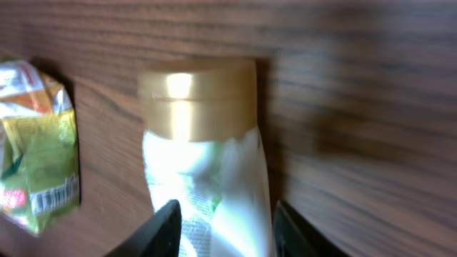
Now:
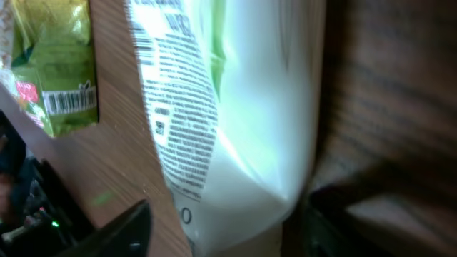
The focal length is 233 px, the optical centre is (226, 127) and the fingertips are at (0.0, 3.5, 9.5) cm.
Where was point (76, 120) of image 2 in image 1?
[61, 210]
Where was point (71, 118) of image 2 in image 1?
[56, 210]
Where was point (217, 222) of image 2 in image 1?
out of view
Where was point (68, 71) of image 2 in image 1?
[57, 170]
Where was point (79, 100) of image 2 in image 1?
[65, 192]
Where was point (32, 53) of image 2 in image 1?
[21, 162]
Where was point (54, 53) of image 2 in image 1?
[43, 158]
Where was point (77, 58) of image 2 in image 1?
[64, 158]
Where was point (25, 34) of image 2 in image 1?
[15, 147]
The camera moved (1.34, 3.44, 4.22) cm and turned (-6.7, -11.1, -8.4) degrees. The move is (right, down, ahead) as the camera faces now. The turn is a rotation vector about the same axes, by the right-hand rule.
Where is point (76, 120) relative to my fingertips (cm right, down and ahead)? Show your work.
Match in image 1: (61, 210)
Lens distortion: small
Without the rotation = (61, 210) rotated by (6.7, 11.1, 8.4) degrees = (118, 155)
Shift in x = 118 - 76 = 42 px
Pixels from centre = 118 - 226 = -108 px
Depth = (focal length * move right - pixels from centre * move ahead) / shift = (233 * 1.34 - (-108) * 4.22) / 42 = (312.22 - (-455.76)) / 42 = 767.98 / 42 = 18.3 cm
Right of the camera = (x - centre x) * depth / focal length = (76 - 226) * 18.3 / 233 = -11.8 cm
Down from the camera = (y - centre y) * depth / focal length = (120 - 127) * 18.3 / 233 = -0.5 cm
From the fingertips = (right, down, depth) - fingertips = (-11.8, -0.5, 18.3) - (0.0, 3.5, 9.5) = (-11.8, -4.0, 8.8) cm
Between the fingers? no
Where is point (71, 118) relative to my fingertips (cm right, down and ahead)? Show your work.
Match in image 1: (56, 210)
Lens distortion: small
Without the rotation = (56, 210) rotated by (6.7, 11.1, 8.4) degrees = (114, 154)
Shift in x = 114 - 71 = 43 px
Pixels from centre = 114 - 226 = -112 px
Depth = (focal length * move right - pixels from centre * move ahead) / shift = (233 * 1.34 - (-112) * 4.22) / 43 = (312.22 - (-472.64)) / 43 = 784.86 / 43 = 18.3 cm
Right of the camera: about -12.4 cm
Down from the camera: about -0.7 cm
From the fingertips = (right, down, depth) - fingertips = (-12.4, -0.7, 18.3) - (0.0, 3.5, 9.5) = (-12.4, -4.2, 8.8) cm
Between the fingers? no
